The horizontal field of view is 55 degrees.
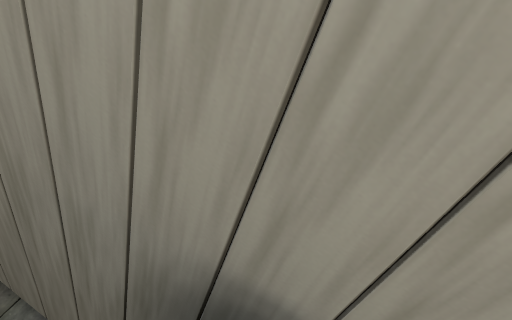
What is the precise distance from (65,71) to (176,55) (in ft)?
0.603

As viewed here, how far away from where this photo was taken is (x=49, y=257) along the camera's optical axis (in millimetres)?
1051

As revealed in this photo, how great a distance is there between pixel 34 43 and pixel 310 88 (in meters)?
0.342

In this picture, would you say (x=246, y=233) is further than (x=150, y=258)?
No

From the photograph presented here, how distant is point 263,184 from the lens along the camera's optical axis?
0.469m

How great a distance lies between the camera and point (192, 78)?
430 mm

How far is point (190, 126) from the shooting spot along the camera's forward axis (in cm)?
47.5

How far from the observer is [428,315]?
45.4 cm

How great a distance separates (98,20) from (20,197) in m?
0.573

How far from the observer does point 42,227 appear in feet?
3.100

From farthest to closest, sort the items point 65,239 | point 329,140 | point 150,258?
point 65,239 > point 150,258 > point 329,140

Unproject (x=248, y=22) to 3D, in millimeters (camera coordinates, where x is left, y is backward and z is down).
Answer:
(5, -357, -100)

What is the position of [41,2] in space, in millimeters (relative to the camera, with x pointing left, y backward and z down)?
(212, -484, -155)

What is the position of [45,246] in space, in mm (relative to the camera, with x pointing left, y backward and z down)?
(436, -1016, 179)

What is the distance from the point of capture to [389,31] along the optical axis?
30.1cm

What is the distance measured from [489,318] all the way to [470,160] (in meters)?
0.167

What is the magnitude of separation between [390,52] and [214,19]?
13.8 cm

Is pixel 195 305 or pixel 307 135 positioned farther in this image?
pixel 195 305

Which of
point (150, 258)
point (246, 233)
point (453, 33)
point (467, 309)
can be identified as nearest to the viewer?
point (453, 33)

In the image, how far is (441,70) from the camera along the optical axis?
29.8 centimetres

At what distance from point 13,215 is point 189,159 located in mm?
672

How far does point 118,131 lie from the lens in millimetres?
557

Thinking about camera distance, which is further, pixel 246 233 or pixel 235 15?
pixel 246 233
